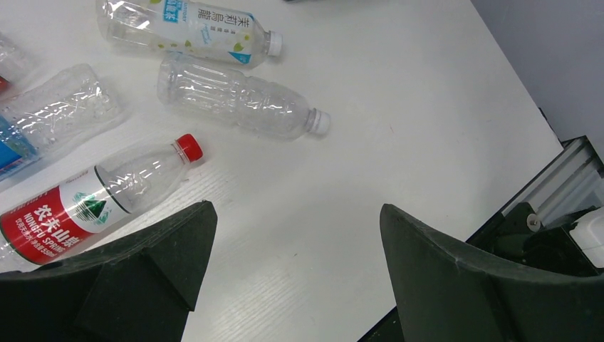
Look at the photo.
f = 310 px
Okay, the point at (186, 100) versus the point at (276, 53): which one's closer to the camera? -> The point at (186, 100)
Distance from camera: which is greater, the point at (48, 283) or the point at (77, 131)? -> The point at (77, 131)
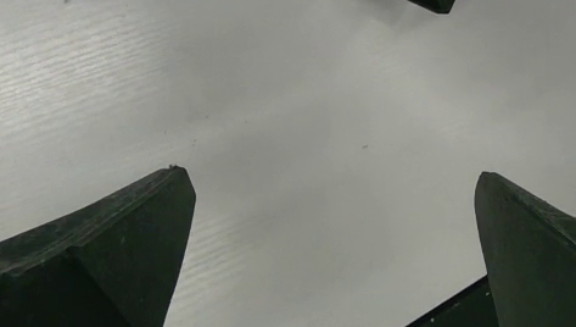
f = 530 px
Okay, the point at (404, 219) versus the point at (51, 179): which one's closer to the camera? -> The point at (51, 179)
Distance from camera: which is greater, the point at (35, 16) or the point at (396, 12)? -> The point at (396, 12)
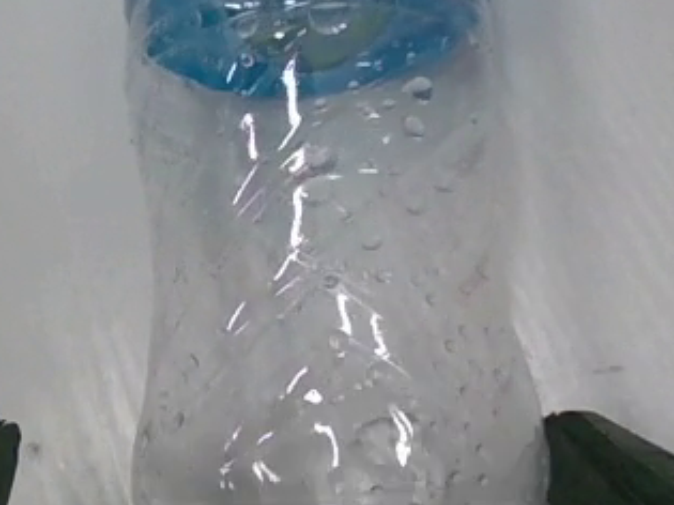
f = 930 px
Okay, the point at (371, 330) versus the point at (546, 123): which one's closer to the camera? -> The point at (371, 330)
Distance from camera: which is greater, the point at (11, 283) or the point at (544, 503)? -> The point at (11, 283)
